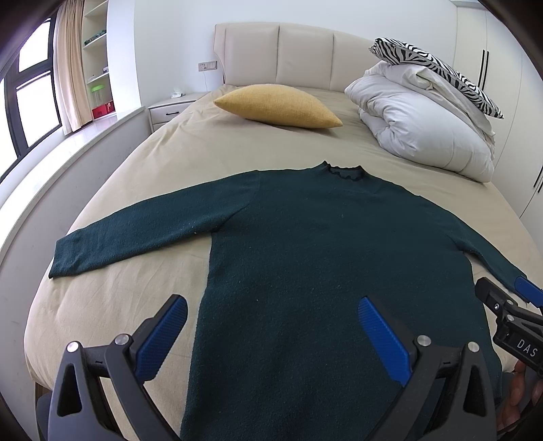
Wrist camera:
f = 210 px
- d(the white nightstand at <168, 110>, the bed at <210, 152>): 53.3 inches
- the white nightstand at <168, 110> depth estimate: 51.2 inches
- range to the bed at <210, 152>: 17.4 inches
